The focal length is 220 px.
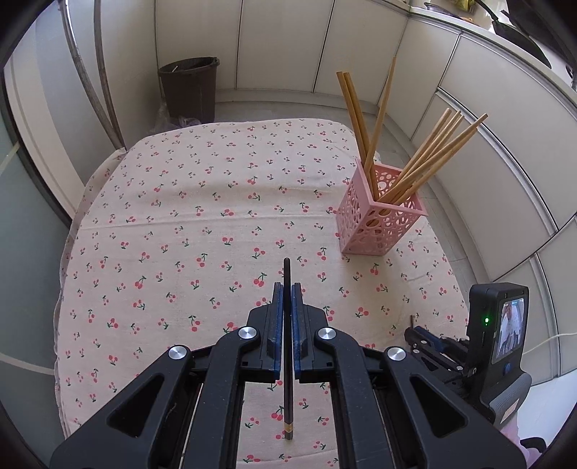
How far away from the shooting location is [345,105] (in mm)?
1103

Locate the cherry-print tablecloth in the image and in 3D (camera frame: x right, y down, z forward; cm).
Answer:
(201, 202), at (-12.5, -4.8, 30.2)

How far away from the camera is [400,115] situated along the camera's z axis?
917mm

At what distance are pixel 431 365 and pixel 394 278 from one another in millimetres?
147

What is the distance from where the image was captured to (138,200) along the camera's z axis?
0.29 meters

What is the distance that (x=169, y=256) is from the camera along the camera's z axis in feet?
0.82

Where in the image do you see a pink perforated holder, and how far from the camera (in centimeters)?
[378,220], 22.8 centimeters

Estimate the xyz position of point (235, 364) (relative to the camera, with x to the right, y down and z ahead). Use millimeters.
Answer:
(-16, 39, 58)

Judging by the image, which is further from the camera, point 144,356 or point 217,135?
point 217,135

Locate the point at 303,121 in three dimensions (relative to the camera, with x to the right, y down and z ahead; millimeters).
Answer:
(34, -259, 456)

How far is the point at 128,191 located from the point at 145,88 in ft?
2.40

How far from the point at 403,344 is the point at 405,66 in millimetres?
1210

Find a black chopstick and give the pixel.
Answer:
[287, 343]

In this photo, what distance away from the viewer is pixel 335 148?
0.41m

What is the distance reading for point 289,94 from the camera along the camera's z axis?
1.01 m

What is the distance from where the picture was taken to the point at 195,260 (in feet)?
0.83

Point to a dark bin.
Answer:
(189, 88)

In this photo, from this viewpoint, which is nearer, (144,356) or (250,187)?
(144,356)

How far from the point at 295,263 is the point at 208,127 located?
0.34 metres

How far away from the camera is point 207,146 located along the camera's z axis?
36.6cm

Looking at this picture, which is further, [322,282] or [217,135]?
[217,135]
